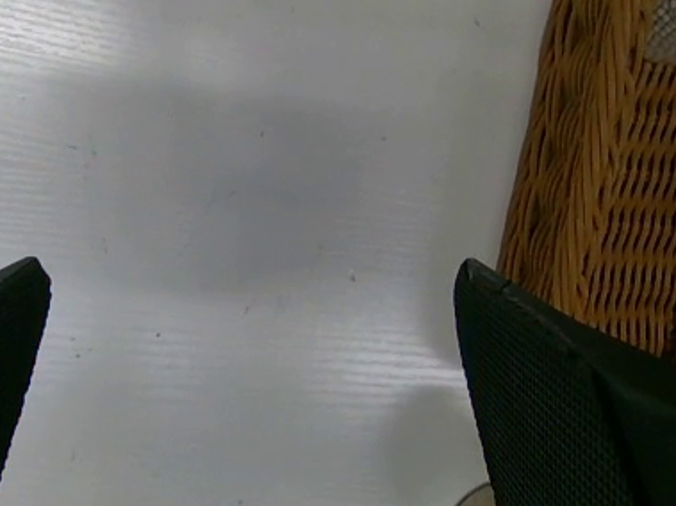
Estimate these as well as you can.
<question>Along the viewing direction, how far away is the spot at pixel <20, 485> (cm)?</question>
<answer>31.5 cm.</answer>
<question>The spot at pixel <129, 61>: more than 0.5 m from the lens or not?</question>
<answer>No.</answer>
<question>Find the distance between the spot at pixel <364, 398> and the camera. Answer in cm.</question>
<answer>34.7 cm.</answer>
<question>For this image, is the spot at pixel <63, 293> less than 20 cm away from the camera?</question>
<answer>No.</answer>
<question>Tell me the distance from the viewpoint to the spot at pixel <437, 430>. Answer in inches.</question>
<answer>14.3 in.</answer>
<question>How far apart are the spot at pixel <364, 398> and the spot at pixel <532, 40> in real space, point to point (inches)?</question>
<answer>7.2 in.</answer>
